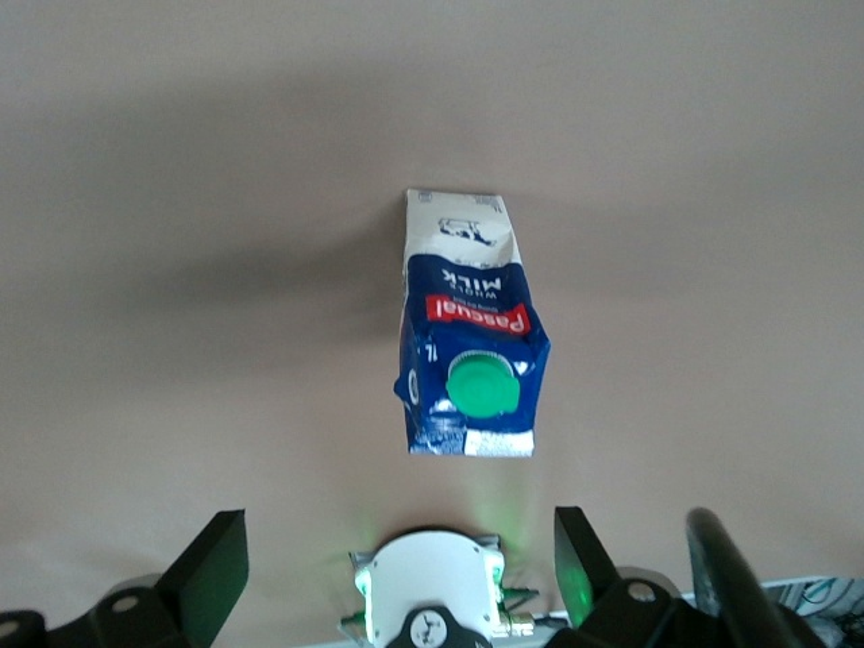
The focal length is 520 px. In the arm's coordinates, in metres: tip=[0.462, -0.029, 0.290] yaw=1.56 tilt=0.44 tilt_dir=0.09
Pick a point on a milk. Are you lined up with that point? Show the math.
Milk: pixel (471, 339)
Where the gripper would land: (398, 206)
Offset right in the image ≈ 0.035 m
Offset up in the image ≈ -0.006 m
Image right, in the arm's axes = (cos(yaw), sin(yaw)) = (cos(1.56), sin(1.56)) = (0.011, 1.000)
Image up, in the arm's axes = (-sin(yaw), cos(yaw)) = (-1.000, 0.011)
Move = offset right × image right + offset up × image up = 0.035 × (0.011, 1.000) + (-0.006) × (-1.000, 0.011) = (0.006, 0.035) m
Target = tip + move = (0.462, -0.029) + (0.006, 0.035) = (0.468, 0.006) m
Distance to move = √(0.006² + 0.035²) = 0.036 m
Lined up (within 0.02 m)? 0.036 ≥ 0.02, so no
